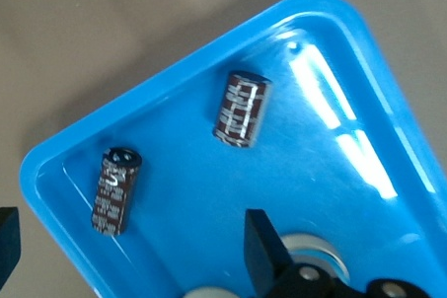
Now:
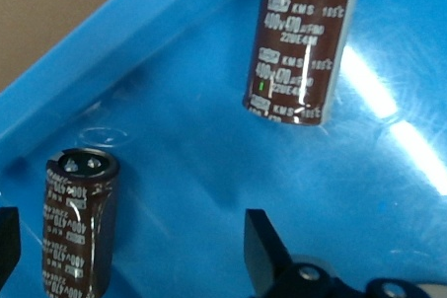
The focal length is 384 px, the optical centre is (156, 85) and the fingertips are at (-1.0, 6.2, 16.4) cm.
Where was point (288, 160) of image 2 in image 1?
[234, 163]
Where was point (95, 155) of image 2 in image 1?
[128, 152]
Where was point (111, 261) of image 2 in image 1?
[130, 212]
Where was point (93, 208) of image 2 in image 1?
[128, 181]
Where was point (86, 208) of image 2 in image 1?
[124, 181]
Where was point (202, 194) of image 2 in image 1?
[185, 178]
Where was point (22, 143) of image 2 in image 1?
[87, 143]
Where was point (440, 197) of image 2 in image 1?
[315, 188]
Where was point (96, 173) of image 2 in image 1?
[129, 162]
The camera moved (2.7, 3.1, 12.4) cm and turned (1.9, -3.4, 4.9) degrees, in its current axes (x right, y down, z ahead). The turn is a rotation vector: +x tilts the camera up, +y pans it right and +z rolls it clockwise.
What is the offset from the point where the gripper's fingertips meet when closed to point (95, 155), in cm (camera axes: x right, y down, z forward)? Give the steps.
Match in image 1: (128, 152)
Lens distortion: small
Without the rotation = (128, 152) rotated by (-1.9, 3.4, -4.9) degrees = (157, 166)
Parallax in x = 157 - 95 = 62 px
Pixels from centre = 157 - 156 = 1 px
Depth = (focal length * move right - pixels from centre * move ahead) / parallax = (384 * 2.7 - 1 * 12.4) / 62 = (1036.8 - 12.4) / 62 = 1024.4 / 62 = 16.5 cm
Right of the camera = (x - centre x) * depth / focal length = (95 - 156) * 16.5 / 384 = -2.6 cm
Down from the camera = (y - centre y) * depth / focal length = (155 - 85) * 16.5 / 384 = 3.0 cm
From the fingertips = (right, down, depth) - fingertips = (-2.6, 3.0, 16.5) - (-1.0, 6.2, 16.4) = (-1.6, -3.2, 0.1) cm
Between the fingers? no
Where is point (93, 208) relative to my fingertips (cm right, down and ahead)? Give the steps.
Match in image 1: (128, 181)
Lens distortion: small
Without the rotation = (128, 181) rotated by (-1.9, 3.4, -4.9) degrees = (160, 196)
Parallax in x = 160 - 93 = 67 px
Pixels from centre = 160 - 156 = 4 px
Depth = (focal length * move right - pixels from centre * move ahead) / parallax = (384 * 2.7 - 4 * 12.4) / 67 = (1036.8 - 49.6) / 67 = 987.2 / 67 = 14.7 cm
Right of the camera = (x - centre x) * depth / focal length = (93 - 156) * 14.7 / 384 = -2.4 cm
Down from the camera = (y - centre y) * depth / focal length = (208 - 85) * 14.7 / 384 = 4.7 cm
From the fingertips = (right, down, depth) - fingertips = (-2.4, 4.7, 14.7) - (-1.0, 6.2, 16.4) = (-1.4, -1.5, -1.7) cm
Between the fingers? maybe
